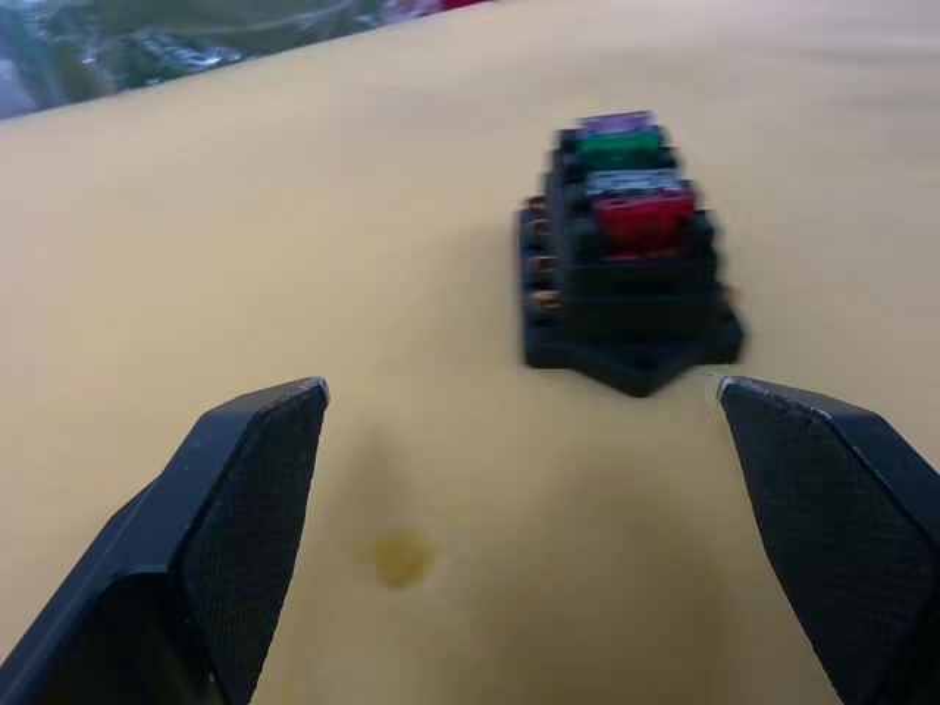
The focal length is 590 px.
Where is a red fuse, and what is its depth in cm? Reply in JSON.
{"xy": [641, 226], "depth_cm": 12.2}
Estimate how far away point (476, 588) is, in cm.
9.4
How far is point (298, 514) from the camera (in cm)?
8.8
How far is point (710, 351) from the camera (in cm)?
13.2
